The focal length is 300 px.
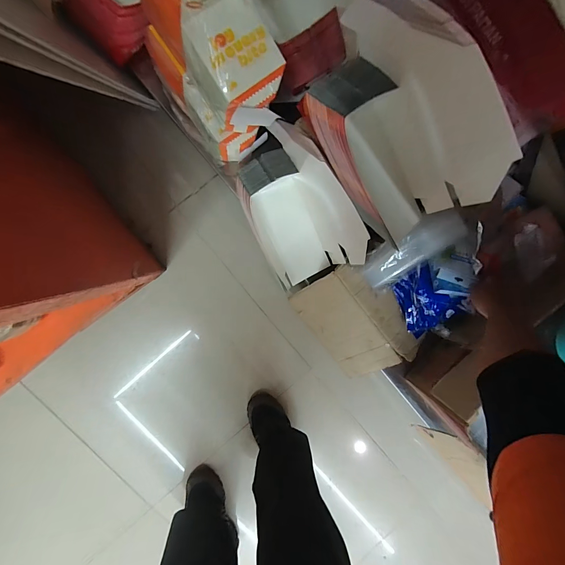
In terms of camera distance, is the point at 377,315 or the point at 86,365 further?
the point at 86,365

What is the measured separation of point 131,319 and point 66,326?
23.1 cm

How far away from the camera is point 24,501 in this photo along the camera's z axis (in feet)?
3.39

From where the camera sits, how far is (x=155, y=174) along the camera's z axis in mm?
860

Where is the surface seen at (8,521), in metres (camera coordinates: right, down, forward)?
(-0.912, 0.798, 1.008)

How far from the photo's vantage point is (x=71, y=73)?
0.48 meters

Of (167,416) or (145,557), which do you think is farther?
(145,557)

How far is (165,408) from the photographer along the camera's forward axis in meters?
0.88

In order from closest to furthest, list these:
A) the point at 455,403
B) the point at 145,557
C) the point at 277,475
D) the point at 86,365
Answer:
1. the point at 455,403
2. the point at 277,475
3. the point at 86,365
4. the point at 145,557

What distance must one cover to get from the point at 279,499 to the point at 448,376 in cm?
45.5

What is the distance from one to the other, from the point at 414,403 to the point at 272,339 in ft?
1.40

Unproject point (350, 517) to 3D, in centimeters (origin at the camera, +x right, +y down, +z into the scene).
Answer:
(23.1, 79.4, 102.3)

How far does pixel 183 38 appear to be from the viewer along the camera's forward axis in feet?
1.44

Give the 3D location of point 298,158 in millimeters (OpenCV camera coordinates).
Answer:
(34, -267, 654)

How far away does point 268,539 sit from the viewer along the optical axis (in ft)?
1.82

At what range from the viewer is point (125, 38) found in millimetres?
606

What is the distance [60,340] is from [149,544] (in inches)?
51.02

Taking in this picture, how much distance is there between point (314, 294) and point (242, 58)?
501 mm

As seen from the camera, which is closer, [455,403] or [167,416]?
[455,403]

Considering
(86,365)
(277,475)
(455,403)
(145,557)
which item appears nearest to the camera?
(455,403)

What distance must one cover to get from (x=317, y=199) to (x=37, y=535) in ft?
4.82

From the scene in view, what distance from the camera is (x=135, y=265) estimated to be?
607mm

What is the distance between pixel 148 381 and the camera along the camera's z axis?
2.837 ft
